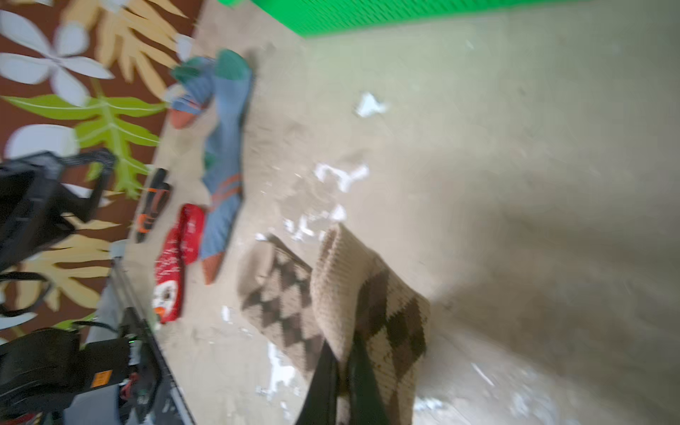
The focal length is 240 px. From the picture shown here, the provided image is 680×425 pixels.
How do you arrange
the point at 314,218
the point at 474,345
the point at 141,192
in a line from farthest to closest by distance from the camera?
the point at 141,192 > the point at 314,218 > the point at 474,345

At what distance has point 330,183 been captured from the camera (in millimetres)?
230

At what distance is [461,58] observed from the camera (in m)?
0.178

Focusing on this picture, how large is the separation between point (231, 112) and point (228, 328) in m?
0.279

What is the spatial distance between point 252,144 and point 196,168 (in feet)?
0.532

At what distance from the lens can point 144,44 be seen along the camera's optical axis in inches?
21.19

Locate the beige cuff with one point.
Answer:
(341, 280)

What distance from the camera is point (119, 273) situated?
0.552 meters

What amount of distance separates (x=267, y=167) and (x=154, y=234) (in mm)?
338

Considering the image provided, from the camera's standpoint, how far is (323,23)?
0.254 m

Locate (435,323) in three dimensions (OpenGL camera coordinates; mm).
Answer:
(63, -68, -155)

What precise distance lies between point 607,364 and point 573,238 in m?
0.055

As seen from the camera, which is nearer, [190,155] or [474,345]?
[474,345]

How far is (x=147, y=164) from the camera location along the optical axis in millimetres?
594

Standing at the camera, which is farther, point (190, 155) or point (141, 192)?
point (141, 192)

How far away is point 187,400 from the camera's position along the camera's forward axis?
302 mm

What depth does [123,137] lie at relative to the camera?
1.795ft

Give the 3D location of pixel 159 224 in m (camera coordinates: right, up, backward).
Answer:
(-0.347, -0.022, -0.464)
